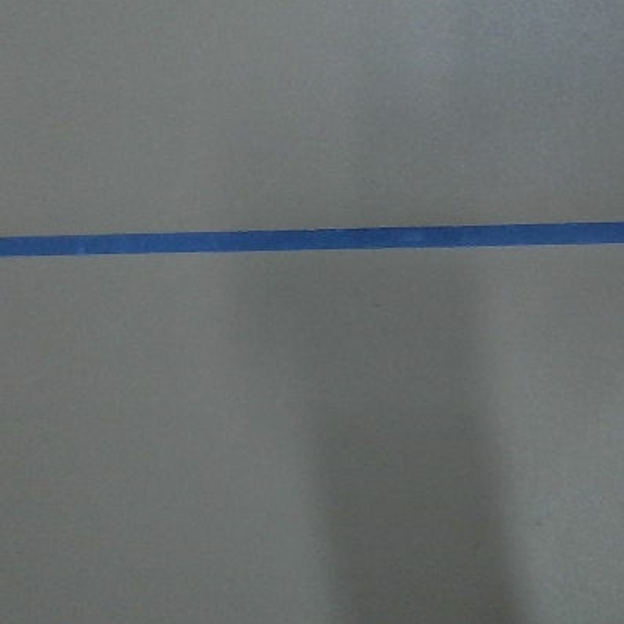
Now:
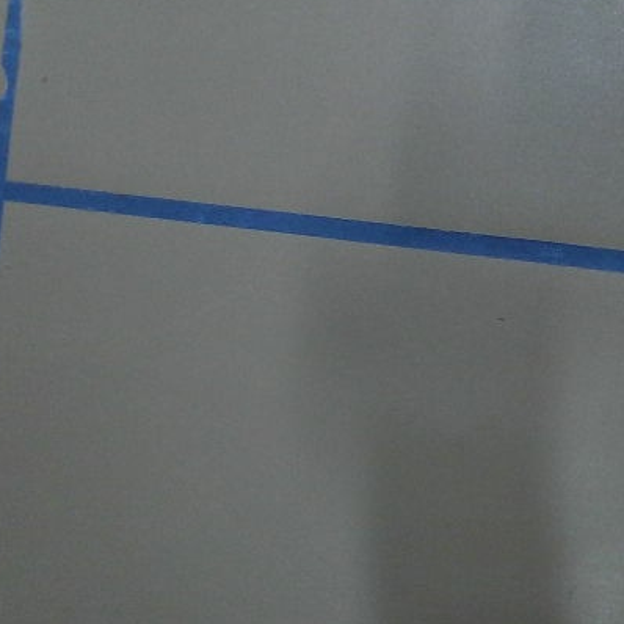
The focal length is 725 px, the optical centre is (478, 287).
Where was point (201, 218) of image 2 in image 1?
[86, 251]
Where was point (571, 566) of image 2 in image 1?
[477, 520]
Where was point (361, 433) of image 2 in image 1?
[268, 429]
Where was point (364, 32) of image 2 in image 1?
[211, 53]
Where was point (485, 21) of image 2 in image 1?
[322, 28]
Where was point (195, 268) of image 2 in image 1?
[88, 299]
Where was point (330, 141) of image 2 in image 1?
[195, 162]
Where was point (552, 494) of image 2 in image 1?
[450, 458]
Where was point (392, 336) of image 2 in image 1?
[282, 335]
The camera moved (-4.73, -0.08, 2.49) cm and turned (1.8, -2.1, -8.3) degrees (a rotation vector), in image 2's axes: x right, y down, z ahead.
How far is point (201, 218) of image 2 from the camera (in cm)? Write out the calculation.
Match in image 1: (86, 251)
Lens distortion: small
Corrected for the turn = (86, 251) rotated by (-1.8, 2.1, 8.3) degrees = (128, 221)
Shift in x = 128 − 201 = -73 px
Pixels from centre = 128 − 478 = -350 px
Depth = (focal length × move right − pixels from centre × move ahead) ÷ shift = (725 × (-4.73) − (-350) × 2.49) ÷ (-73) = (-3429.25 − (-871.5)) ÷ (-73) = -2557.75 ÷ (-73) = 35.0 cm
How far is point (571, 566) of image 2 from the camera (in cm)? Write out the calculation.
Match in image 1: (477, 520)
Lens distortion: small
Corrected for the turn = (477, 520) rotated by (-1.8, 2.1, 8.3) degrees = (468, 545)
Shift in x = 468 − 571 = -103 px
Pixels from centre = 468 − 478 = -10 px
Depth = (focal length × move right − pixels from centre × move ahead) ÷ shift = (725 × (-4.73) − (-10) × 2.49) ÷ (-103) = (-3429.25 − (-24.9)) ÷ (-103) = -3404.35 ÷ (-103) = 33.1 cm
